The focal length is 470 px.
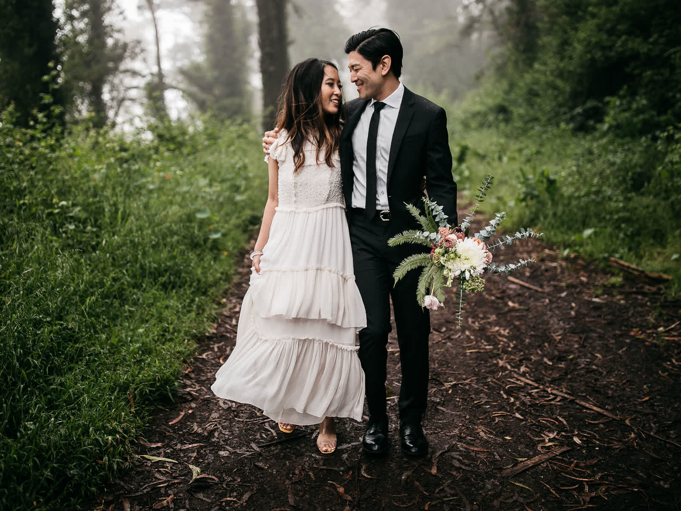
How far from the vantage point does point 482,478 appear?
272cm

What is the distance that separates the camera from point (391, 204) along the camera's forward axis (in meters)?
2.69

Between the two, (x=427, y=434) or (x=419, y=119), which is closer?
(x=419, y=119)

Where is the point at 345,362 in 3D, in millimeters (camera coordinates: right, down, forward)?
(28, 617, 2743)

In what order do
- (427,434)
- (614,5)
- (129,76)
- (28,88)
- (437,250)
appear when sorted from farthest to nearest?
(129,76)
(614,5)
(28,88)
(427,434)
(437,250)

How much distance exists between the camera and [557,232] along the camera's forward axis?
6.48 metres

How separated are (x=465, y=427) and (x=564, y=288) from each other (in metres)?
2.88

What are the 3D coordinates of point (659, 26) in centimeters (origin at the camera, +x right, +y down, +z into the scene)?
(559, -400, 836)

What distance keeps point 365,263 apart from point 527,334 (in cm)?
255

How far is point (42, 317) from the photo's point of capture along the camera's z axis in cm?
333

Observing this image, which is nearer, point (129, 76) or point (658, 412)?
point (658, 412)

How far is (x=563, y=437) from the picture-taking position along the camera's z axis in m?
3.09

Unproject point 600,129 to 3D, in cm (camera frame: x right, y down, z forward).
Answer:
(476, -231, 874)

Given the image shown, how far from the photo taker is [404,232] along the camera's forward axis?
8.16 ft

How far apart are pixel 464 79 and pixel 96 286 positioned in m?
38.7

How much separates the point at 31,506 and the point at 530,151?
974 centimetres

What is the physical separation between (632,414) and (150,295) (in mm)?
3900

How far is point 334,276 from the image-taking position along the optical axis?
8.92 ft

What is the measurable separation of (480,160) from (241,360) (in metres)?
9.26

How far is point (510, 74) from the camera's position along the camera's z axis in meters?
15.4

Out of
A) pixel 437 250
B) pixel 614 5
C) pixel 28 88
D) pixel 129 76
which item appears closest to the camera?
pixel 437 250

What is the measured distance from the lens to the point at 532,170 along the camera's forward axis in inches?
306

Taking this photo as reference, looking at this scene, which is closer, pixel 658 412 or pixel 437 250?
pixel 437 250
